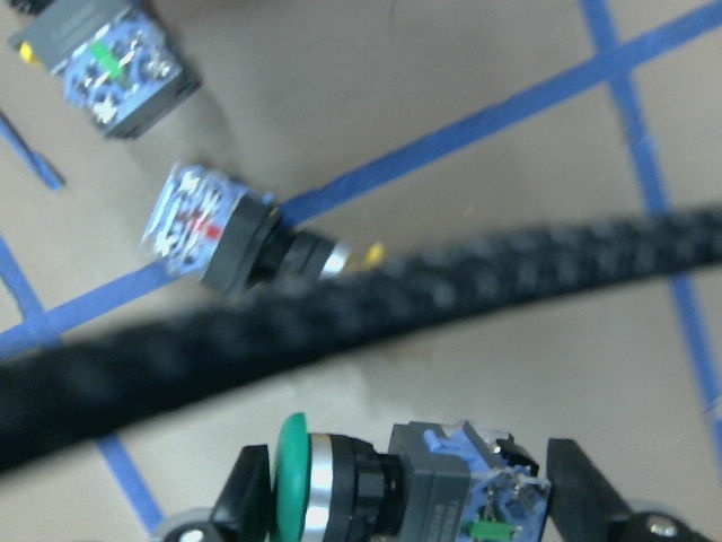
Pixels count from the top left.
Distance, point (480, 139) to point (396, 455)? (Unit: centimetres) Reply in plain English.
My estimate is 12 centimetres.
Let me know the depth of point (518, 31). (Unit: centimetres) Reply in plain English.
I'd say 20 centimetres.
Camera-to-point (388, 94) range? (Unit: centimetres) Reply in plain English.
20 centimetres, roughly.
